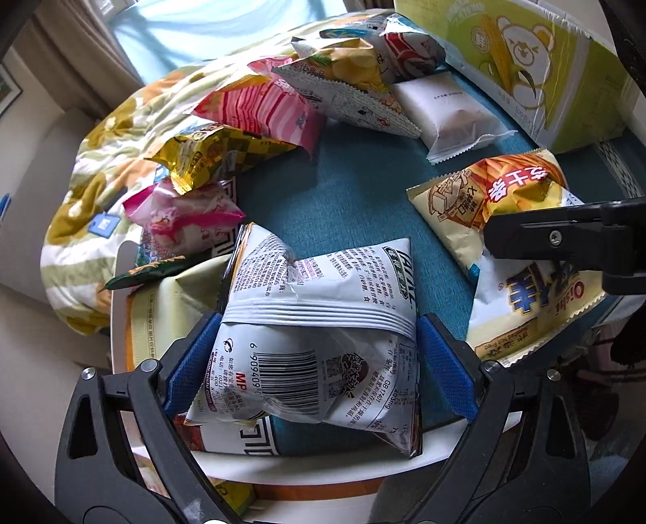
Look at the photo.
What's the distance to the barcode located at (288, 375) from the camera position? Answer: Judging by eye, the barcode located at (288, 375) is 7.4 centimetres from the camera.
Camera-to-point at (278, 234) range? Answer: Judging by eye, the point at (278, 234) is 17.5 centimetres from the camera.
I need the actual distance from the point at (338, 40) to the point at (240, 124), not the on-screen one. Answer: Straight-line distance, the point at (338, 40) to the point at (240, 124): 10.6 centimetres.
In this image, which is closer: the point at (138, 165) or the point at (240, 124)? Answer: Of the point at (240, 124) and the point at (138, 165), the one nearer the lens is the point at (240, 124).
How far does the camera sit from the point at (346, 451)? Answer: The point at (346, 451) lies at roughly 10.2 centimetres from the camera.
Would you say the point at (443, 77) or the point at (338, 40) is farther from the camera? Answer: Of the point at (443, 77) and the point at (338, 40), the one sitting further away is the point at (443, 77).
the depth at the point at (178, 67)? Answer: From the viewpoint of this photo, the point at (178, 67) is 91.6 centimetres away.
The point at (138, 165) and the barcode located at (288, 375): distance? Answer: Going straight from the point at (138, 165) to the barcode located at (288, 375) covers 87.4 centimetres.
